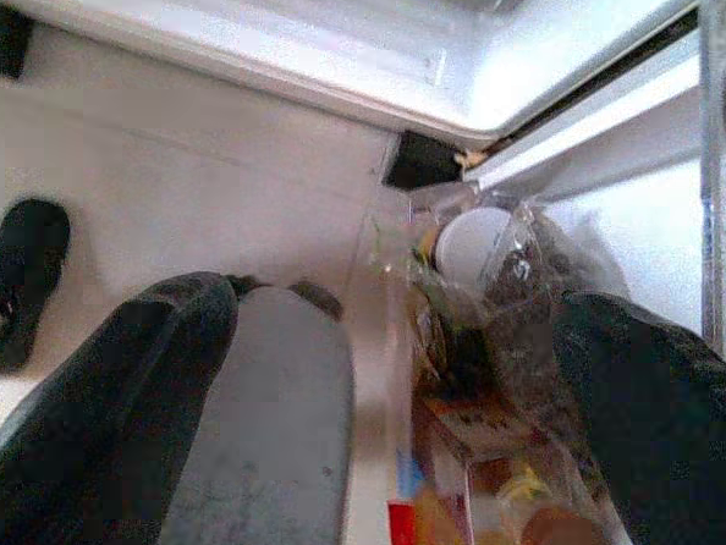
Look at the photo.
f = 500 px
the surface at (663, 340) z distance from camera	7.4 cm
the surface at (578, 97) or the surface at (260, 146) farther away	the surface at (260, 146)
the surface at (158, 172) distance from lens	56.1 cm
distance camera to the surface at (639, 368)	7.6 cm
